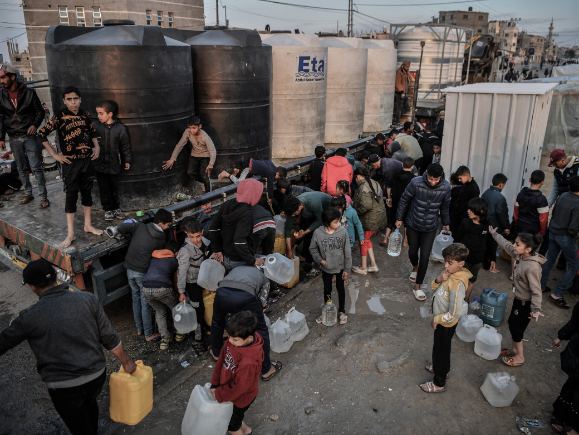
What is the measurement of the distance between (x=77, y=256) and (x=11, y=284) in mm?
2893

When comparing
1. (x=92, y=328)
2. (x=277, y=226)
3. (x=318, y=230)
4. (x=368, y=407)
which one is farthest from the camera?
(x=277, y=226)

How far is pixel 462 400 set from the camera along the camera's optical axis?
13.0 ft

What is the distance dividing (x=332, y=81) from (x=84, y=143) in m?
6.99

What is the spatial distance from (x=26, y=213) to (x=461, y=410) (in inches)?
218

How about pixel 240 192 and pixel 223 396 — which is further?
pixel 240 192

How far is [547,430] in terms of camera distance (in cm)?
361

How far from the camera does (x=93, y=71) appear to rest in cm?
531

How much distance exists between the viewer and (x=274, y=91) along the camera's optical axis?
8.97m

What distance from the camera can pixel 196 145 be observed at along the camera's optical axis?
614cm

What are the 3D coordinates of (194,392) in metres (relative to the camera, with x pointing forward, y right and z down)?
(3.42, -0.76, 1.39)

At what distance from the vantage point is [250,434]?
364cm

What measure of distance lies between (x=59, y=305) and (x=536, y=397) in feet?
13.7

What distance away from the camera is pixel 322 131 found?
9.89 m

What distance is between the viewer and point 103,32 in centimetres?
556

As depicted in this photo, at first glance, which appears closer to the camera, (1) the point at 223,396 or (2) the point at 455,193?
(1) the point at 223,396

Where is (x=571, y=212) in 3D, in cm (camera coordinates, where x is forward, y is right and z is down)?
(525, 351, -7)

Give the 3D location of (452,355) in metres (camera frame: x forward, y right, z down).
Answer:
(4.59, 1.77, 1.49)

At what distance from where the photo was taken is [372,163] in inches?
288

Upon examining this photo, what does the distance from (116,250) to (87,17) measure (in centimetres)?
4083

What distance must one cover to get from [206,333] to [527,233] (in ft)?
11.9

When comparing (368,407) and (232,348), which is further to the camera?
(368,407)

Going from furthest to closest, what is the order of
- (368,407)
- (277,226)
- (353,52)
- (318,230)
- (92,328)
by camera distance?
(353,52), (277,226), (318,230), (368,407), (92,328)
